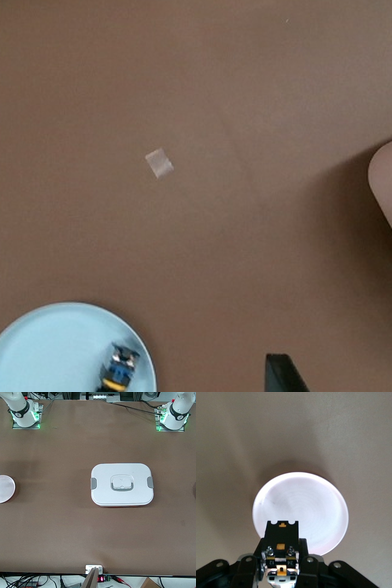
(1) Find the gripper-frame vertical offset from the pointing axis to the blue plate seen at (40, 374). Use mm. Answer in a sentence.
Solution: It's 164 mm down.
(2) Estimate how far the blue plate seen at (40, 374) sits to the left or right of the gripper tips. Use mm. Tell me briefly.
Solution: Around 116 mm left.
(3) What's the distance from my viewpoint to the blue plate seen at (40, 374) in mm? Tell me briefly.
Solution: Roughly 493 mm from the viewpoint.
